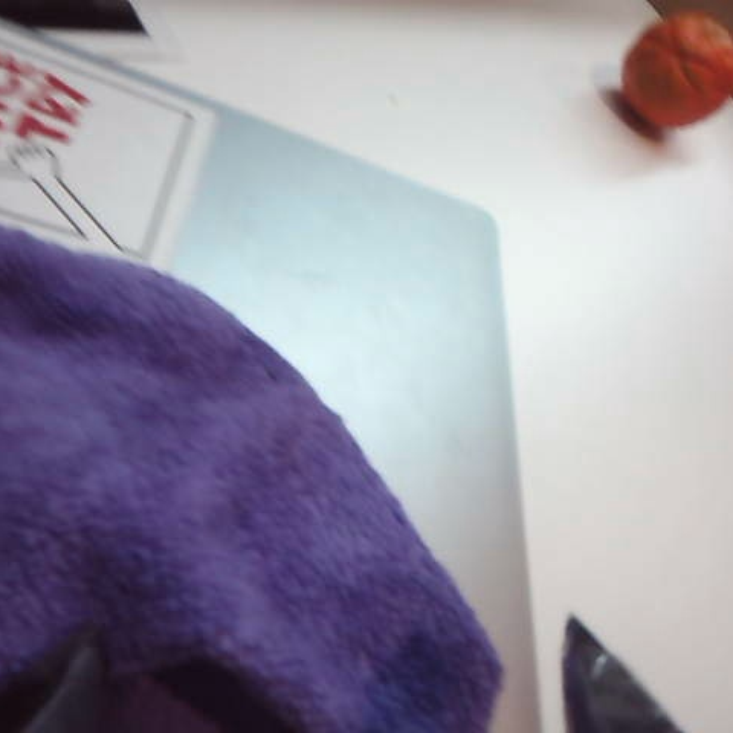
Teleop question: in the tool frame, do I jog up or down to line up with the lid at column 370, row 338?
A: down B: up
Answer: A
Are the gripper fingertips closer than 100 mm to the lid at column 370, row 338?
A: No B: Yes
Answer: A
